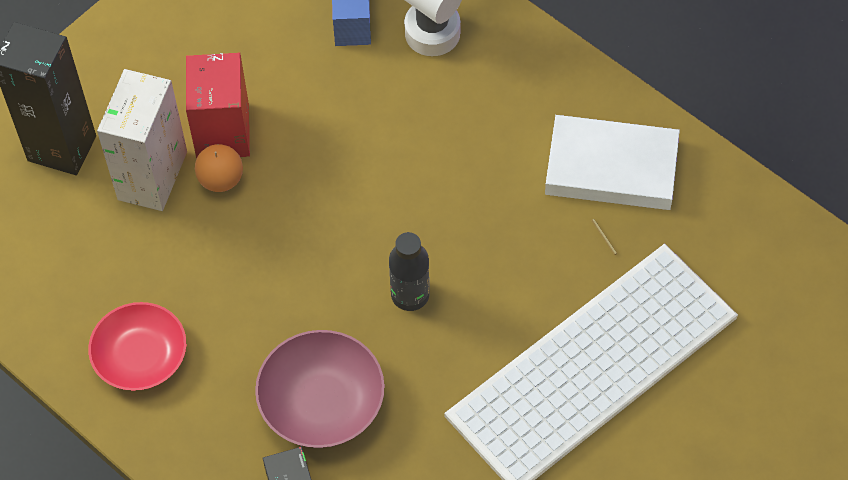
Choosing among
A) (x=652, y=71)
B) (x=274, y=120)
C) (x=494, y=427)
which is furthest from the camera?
(x=652, y=71)

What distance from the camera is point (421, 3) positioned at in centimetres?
248.3

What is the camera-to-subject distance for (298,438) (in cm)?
228.4

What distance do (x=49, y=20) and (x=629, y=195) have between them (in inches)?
52.32

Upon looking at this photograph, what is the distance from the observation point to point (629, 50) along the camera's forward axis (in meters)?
3.304

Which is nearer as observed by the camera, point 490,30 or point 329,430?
point 329,430

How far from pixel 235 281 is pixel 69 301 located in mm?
206

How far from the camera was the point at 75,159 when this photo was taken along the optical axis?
2.463 m

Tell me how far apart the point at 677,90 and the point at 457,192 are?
90.6cm

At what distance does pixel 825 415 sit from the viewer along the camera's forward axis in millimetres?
2309

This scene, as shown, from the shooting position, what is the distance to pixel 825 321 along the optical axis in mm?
2370

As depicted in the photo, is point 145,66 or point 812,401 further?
point 145,66

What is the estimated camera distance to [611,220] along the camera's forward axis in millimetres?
2443

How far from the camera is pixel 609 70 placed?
2553 mm

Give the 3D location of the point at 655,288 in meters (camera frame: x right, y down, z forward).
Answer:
(0.284, 0.059, 2.376)

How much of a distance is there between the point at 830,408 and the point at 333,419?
0.593m

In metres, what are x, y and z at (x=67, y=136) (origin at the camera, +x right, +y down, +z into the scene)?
(-0.444, -0.129, 2.413)
